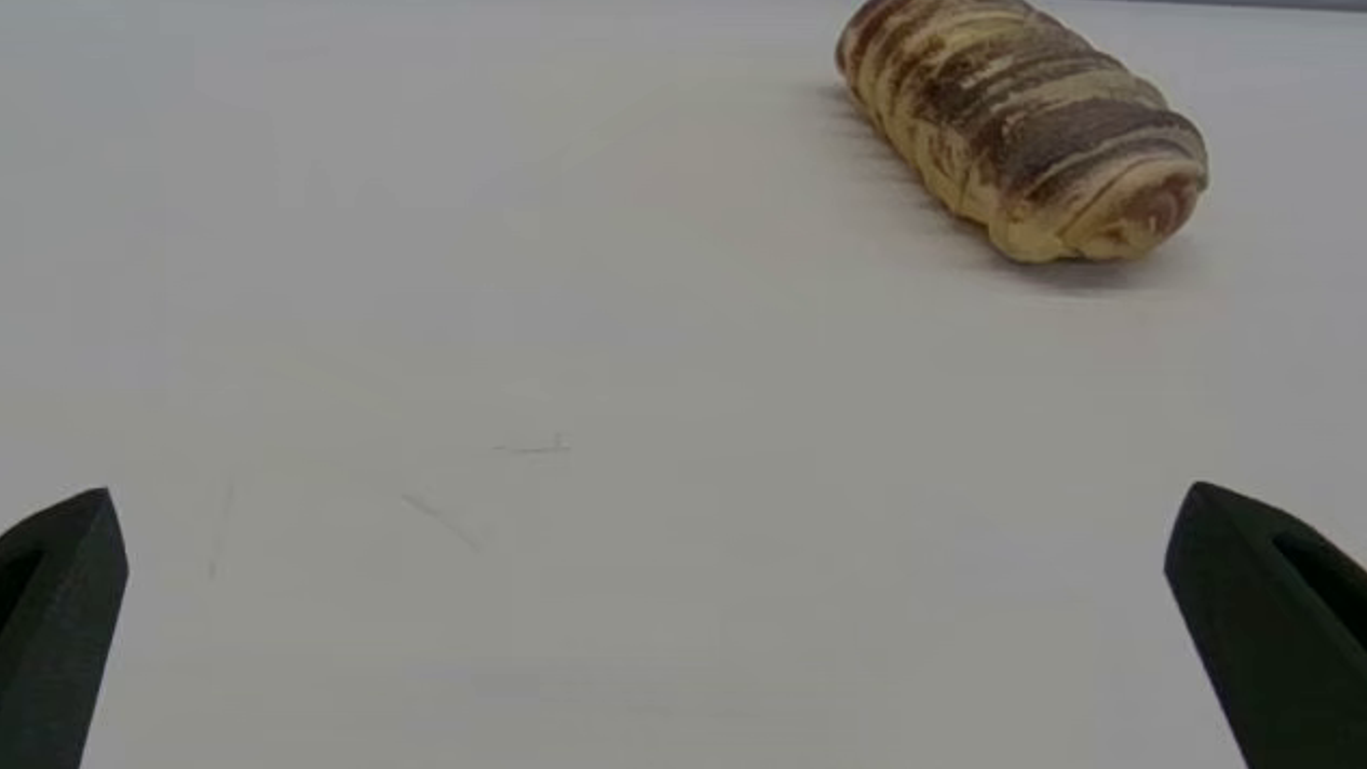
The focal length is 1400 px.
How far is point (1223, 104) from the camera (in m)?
0.506
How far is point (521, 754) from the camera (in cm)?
26.1
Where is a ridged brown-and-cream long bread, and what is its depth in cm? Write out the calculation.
Pixel: (1044, 141)
Edges: (949, 205), (1083, 39)
Apparent size = √((1083 - 949)² + (205 - 39)²) = 213 px
Real size ≈ 6.5 cm
Depth = focal length × real size / apparent size = 1400 × 6.5 / 213 = 42.7 cm
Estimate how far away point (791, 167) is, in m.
0.453
